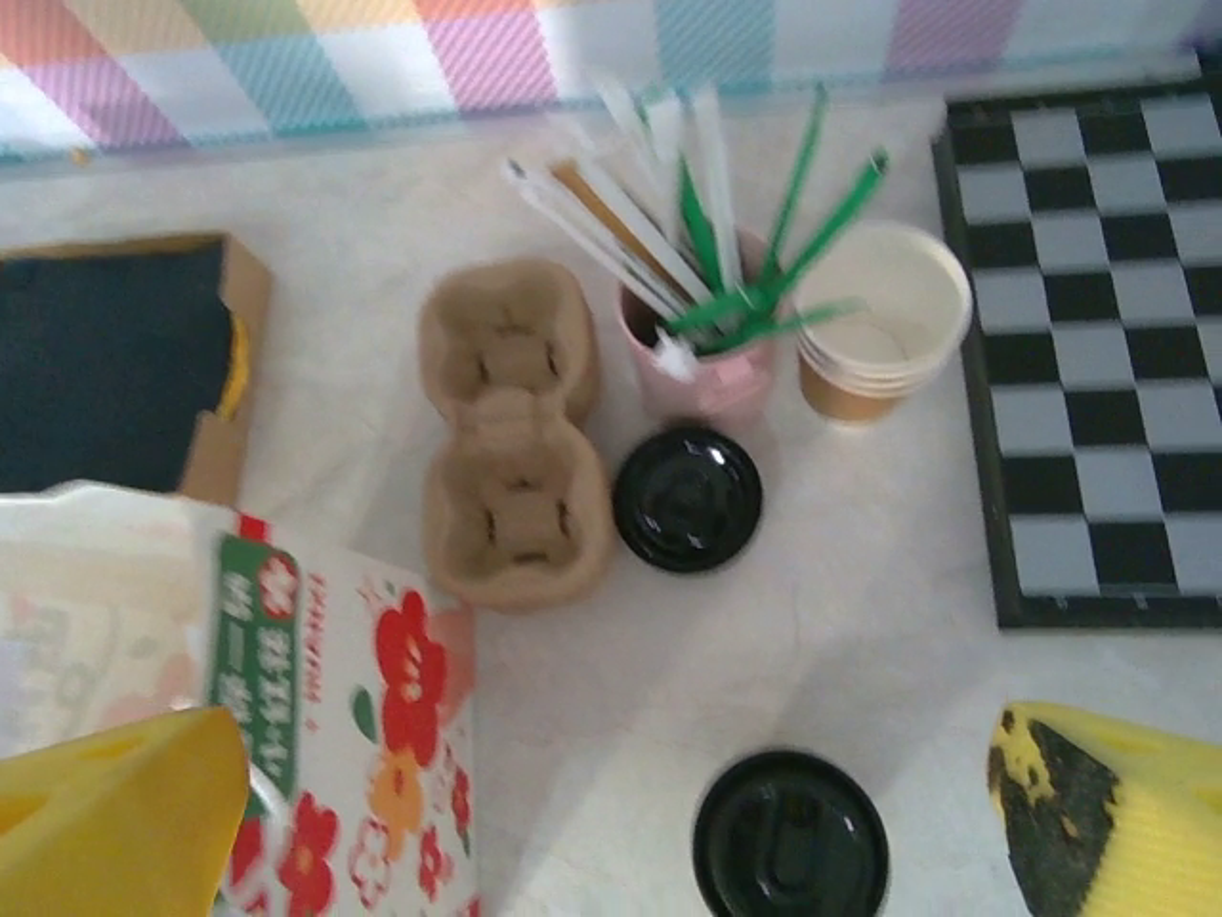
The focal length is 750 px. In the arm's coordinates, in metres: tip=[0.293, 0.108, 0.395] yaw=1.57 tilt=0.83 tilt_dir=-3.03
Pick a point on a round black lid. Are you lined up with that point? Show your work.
Round black lid: pixel (787, 837)
Spot straight below the gripper: (687, 748)
Gap right in the image ≈ 0.046 m
Gap up in the image ≈ -0.039 m
Image right, in the arm's axes = (cos(yaw), sin(yaw)) = (cos(1.57), sin(1.57)) = (0.001, 1.000)
Image up, in the arm's axes = (-sin(yaw), cos(yaw)) = (-1.000, 0.001)
Move = gap right × image right + gap up × image up = 0.046 × (0.001, 1.000) + (-0.039) × (-1.000, 0.001) = (0.039, 0.046) m
New position = tip + move = (0.293, 0.108) + (0.039, 0.046) = (0.332, 0.154) m
Distance to move = √(0.039² + 0.046²) = 0.060 m
Lined up (within 0.02 m)? 0.060 ≥ 0.02, so no
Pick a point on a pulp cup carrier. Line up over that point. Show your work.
Pulp cup carrier: pixel (512, 449)
Spot straight below the gripper: (687, 748)
Gap right in the image ≈ -0.094 m
Gap up in the image ≈ 0.165 m
Image right, in the arm's axes = (cos(yaw), sin(yaw)) = (cos(1.57), sin(1.57)) = (0.001, 1.000)
Image up, in the arm's axes = (-sin(yaw), cos(yaw)) = (-1.000, 0.001)
Move = gap right × image right + gap up × image up = -0.094 × (0.001, 1.000) + 0.165 × (-1.000, 0.001) = (-0.165, -0.094) m
New position = tip + move = (0.293, 0.108) + (-0.165, -0.094) = (0.128, 0.014) m
Distance to move = √((-0.165)² + (-0.094)²) = 0.190 m
Lined up to begin with (within 0.02 m)? 0.190 ≥ 0.02, so no
